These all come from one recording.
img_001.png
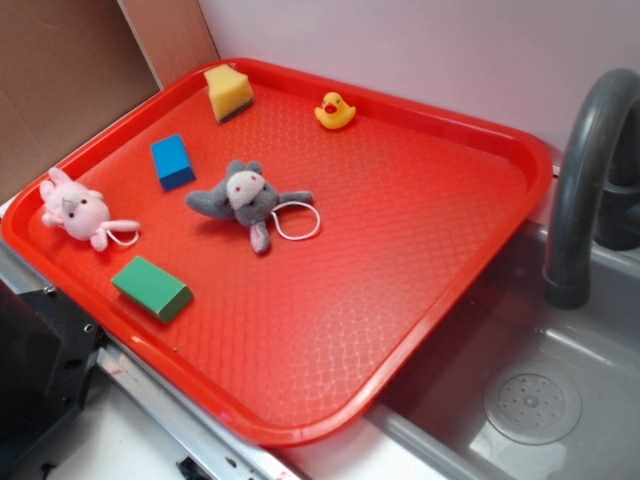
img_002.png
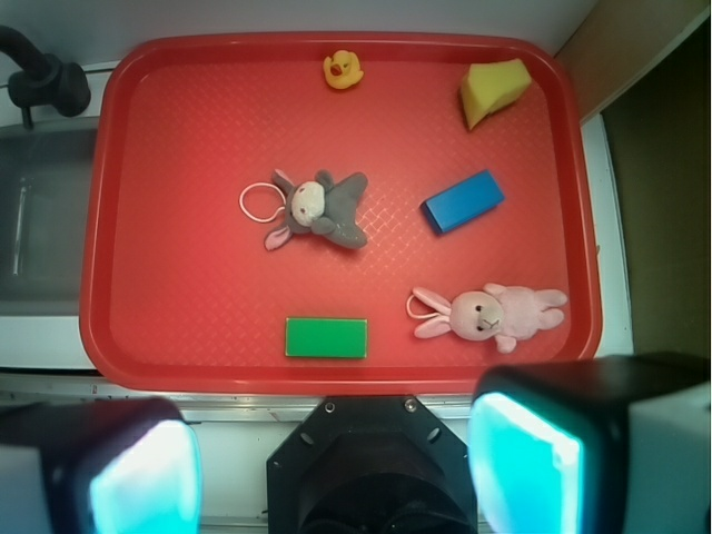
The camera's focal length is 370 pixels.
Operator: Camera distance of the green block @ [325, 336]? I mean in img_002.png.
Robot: ~10.9 inches
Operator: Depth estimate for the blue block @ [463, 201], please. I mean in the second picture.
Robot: ~11.3 inches
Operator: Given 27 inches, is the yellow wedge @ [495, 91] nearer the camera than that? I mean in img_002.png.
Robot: yes
